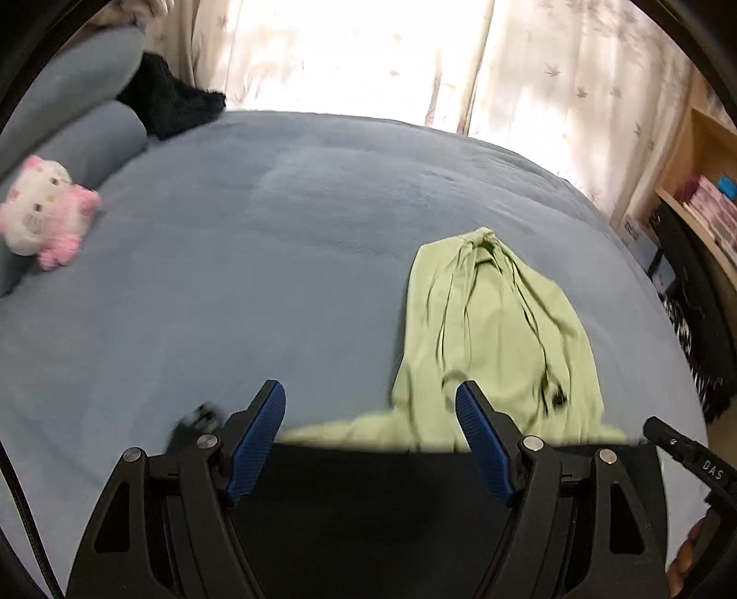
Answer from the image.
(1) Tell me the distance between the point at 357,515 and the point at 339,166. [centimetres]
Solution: 47.5 centimetres
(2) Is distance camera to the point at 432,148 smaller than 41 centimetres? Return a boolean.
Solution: False
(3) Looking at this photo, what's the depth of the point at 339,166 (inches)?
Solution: 17.2 inches
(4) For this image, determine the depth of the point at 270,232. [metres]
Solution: 0.307 metres
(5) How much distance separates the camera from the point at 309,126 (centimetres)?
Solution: 59.4 centimetres
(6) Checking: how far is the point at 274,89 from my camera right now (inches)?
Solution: 28.3 inches
